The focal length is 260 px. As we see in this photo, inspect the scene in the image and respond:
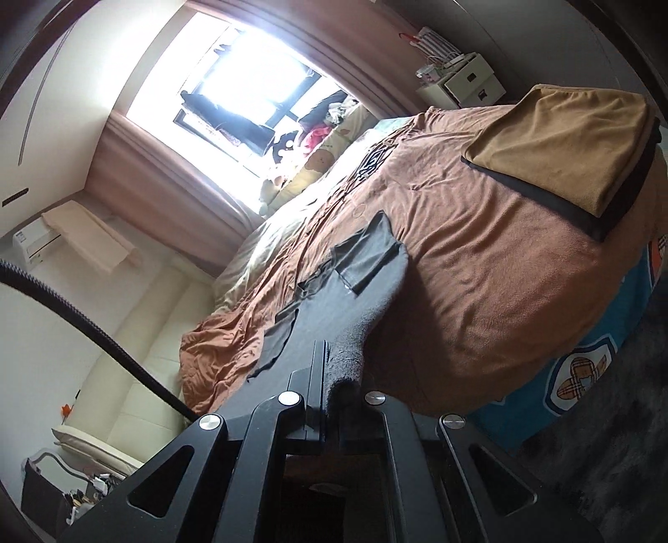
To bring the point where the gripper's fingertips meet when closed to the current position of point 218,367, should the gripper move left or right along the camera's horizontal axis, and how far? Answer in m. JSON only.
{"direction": "left", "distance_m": 0.537}

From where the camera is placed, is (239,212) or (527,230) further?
(239,212)

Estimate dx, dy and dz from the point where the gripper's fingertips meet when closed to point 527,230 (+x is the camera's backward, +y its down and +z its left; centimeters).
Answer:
(-13.6, -10.6, -25.0)

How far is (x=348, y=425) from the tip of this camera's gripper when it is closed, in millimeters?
51

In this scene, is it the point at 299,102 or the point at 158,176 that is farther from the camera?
the point at 299,102

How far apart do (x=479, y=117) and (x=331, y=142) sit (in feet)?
4.732

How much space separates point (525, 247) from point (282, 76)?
2607 mm

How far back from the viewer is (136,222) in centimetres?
181.5

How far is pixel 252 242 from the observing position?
6.077 feet

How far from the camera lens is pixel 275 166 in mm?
2224

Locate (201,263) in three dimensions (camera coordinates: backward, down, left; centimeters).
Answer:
(-212.4, -18.3, 118.1)

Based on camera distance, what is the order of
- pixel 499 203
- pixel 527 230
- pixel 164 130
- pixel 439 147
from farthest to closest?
pixel 164 130 > pixel 439 147 > pixel 499 203 > pixel 527 230

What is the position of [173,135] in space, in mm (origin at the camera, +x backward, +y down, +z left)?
(-1832, -1399, 1510)

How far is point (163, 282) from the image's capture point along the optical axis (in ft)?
6.017

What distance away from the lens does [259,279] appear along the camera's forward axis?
139.8cm

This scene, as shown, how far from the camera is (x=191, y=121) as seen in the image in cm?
216.7

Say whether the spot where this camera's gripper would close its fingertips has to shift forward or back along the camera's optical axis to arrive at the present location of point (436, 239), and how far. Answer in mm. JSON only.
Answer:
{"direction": "forward", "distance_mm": 271}

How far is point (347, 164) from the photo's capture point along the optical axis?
1321 mm

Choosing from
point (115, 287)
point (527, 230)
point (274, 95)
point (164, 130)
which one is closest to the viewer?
point (527, 230)

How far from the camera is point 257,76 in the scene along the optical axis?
176.7 cm

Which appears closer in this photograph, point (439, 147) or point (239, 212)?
point (439, 147)

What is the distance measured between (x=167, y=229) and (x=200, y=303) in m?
0.727

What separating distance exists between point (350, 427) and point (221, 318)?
4.754ft

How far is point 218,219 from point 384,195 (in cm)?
164.0

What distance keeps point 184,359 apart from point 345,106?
79.95 inches

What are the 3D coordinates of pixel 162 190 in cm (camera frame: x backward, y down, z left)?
(-169.4, -76.3, 138.6)

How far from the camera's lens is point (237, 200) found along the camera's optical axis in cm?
184.3
